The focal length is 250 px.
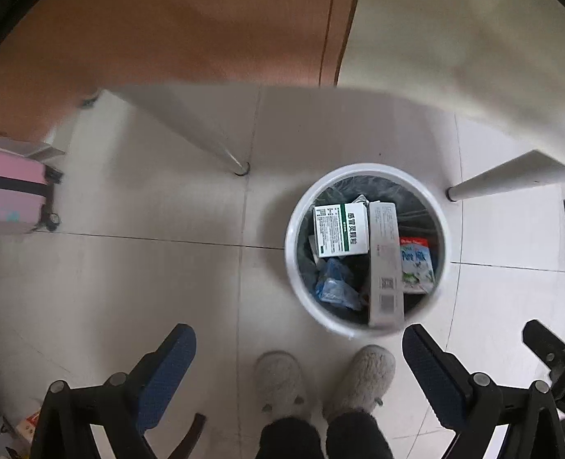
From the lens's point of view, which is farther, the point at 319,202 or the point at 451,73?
the point at 319,202

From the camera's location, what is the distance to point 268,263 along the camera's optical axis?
1.977 feet

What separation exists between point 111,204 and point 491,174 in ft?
3.243

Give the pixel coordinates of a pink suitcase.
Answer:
(5,196)

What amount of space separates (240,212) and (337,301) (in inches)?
13.48

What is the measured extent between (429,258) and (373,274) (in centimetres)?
9.7

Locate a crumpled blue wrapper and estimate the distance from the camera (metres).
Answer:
[337,286], 0.374 metres

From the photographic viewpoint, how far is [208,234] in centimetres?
61.6

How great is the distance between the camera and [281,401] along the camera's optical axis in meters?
0.501

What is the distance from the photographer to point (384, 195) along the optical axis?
15.59 inches

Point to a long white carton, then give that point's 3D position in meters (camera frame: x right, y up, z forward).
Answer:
(385, 265), at (0.150, -0.052, 0.346)

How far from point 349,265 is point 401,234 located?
0.411 feet

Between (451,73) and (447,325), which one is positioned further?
(447,325)

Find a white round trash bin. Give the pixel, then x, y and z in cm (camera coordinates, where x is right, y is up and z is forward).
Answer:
(296,261), at (1.9, -4.4, 34.0)

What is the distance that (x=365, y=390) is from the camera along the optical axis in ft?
1.617

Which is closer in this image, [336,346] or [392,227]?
[392,227]

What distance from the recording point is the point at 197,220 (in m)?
0.620

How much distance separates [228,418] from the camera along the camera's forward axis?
599mm

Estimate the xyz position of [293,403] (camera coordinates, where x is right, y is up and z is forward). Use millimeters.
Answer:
(20, -410, 493)

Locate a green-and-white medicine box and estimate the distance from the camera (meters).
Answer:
(341,230), 0.366 meters

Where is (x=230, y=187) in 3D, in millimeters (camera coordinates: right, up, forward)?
(-130, 105, 615)

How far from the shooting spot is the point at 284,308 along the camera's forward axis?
597mm
